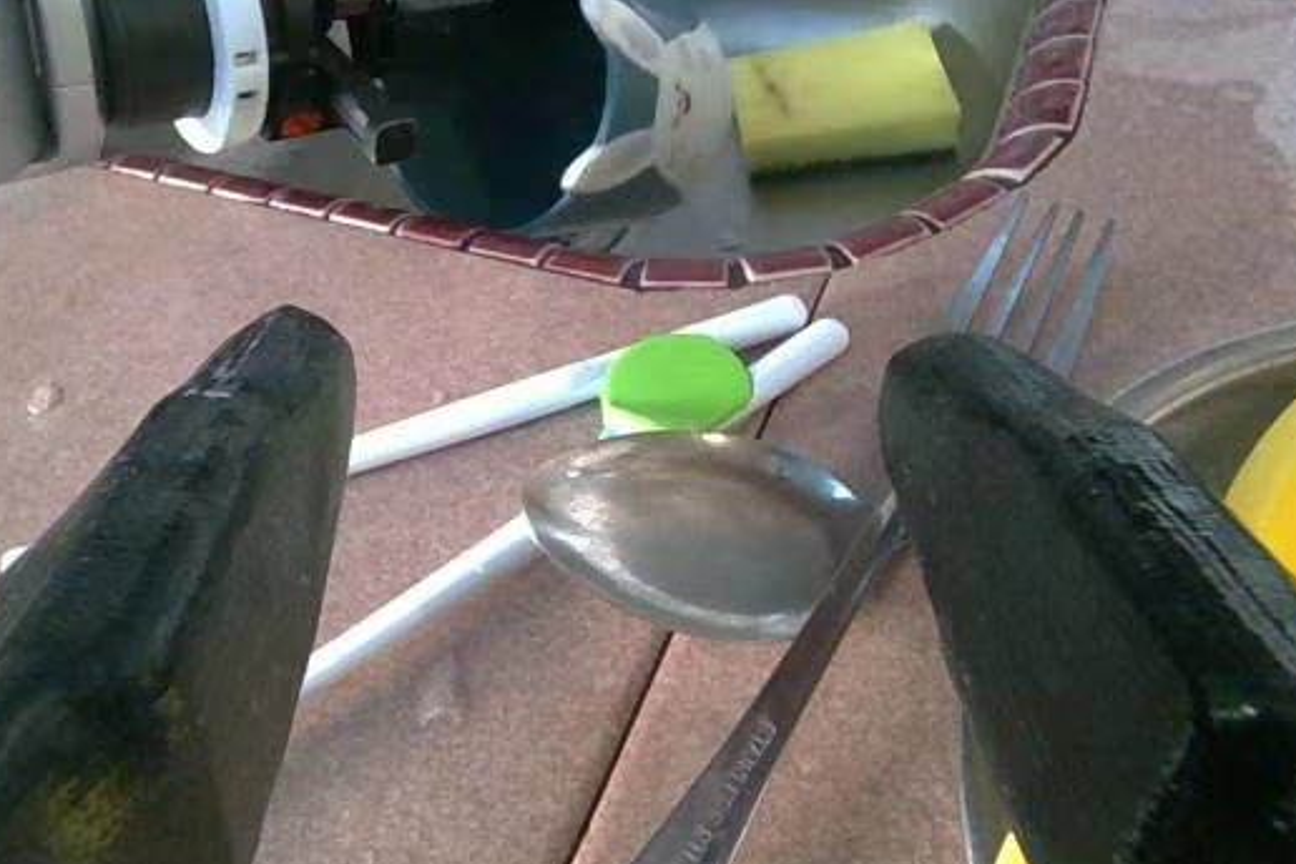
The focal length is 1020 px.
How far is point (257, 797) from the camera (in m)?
0.072
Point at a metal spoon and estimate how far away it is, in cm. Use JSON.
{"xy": [694, 531], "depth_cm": 15.4}
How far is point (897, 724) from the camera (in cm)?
13.8
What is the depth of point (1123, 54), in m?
0.233
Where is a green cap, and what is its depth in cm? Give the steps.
Location: (676, 383)
Opposite edges: (600, 388), (751, 377)
Size in pixels = √((751 − 600)² + (388 − 377)²) = 151 px
Real size ≈ 2.6 cm
Distance = focal length × real size ÷ size in pixels = 1020 × 2.6 ÷ 151 = 17.6 cm
